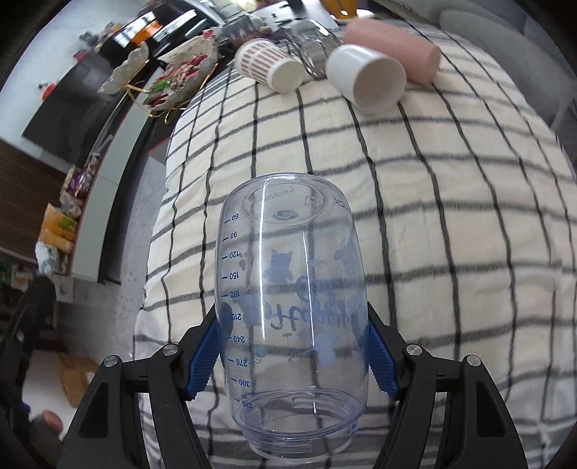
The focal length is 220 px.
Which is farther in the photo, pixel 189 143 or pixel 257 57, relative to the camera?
pixel 189 143

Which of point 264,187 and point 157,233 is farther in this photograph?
point 157,233

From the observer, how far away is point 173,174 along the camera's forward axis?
0.933ft

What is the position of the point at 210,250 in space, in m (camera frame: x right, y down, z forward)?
(-0.084, 0.002, 0.218)

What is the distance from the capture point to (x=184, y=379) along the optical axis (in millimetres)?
61

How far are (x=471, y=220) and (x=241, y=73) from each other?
1.123 ft

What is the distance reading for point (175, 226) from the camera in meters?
0.250

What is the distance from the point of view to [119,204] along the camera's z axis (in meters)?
1.152

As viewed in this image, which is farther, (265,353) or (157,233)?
(157,233)

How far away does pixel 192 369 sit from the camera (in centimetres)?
6.6

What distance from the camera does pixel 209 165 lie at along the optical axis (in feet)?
0.836

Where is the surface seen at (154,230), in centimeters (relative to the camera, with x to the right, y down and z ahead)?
(-19.5, -2.5, 27.1)

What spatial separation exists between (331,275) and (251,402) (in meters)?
0.061

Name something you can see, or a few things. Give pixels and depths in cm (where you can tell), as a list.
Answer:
- clear plastic cup (292, 310)
- checked cloth (451, 202): 14.3 cm

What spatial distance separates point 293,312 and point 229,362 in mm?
37

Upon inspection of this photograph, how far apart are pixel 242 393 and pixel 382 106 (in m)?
0.256

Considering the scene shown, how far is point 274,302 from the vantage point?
8.1 centimetres

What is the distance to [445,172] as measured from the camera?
0.150 m
